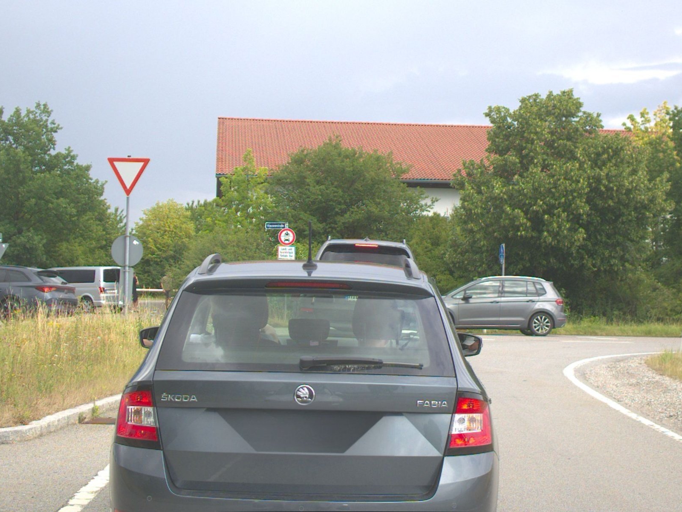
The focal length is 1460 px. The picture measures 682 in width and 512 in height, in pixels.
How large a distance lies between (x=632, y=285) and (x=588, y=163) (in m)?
6.80

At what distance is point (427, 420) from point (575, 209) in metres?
44.3

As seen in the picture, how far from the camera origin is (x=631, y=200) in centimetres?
5022

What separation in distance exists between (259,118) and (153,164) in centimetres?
5211

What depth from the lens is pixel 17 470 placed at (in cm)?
991

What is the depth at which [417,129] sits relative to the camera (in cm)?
7796

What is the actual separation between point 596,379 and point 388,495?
15.4m

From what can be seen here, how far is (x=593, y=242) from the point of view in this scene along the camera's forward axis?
48971mm

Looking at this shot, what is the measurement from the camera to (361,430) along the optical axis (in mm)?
5504

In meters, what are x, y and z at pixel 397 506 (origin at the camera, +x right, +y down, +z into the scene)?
(0.21, 0.93, 5.44)

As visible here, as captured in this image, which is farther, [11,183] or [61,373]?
[11,183]

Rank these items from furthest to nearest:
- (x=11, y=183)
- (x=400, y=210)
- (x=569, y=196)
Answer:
1. (x=11, y=183)
2. (x=400, y=210)
3. (x=569, y=196)

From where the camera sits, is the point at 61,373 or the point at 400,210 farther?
the point at 400,210

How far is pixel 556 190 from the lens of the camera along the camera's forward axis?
49402 millimetres

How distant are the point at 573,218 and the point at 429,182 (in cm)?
1910

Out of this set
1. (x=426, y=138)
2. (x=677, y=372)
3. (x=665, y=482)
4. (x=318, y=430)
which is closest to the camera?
(x=318, y=430)

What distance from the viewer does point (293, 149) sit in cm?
7122

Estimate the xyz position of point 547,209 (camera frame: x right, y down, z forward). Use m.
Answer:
(6.95, -1.55, 49.25)

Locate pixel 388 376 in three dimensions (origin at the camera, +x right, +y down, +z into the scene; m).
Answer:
(0.18, 0.45, 5.51)

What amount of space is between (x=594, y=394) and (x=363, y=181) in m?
40.1

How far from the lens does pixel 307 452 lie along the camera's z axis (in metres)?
5.48

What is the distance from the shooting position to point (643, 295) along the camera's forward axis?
54054 mm

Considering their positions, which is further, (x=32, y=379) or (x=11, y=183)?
(x=11, y=183)
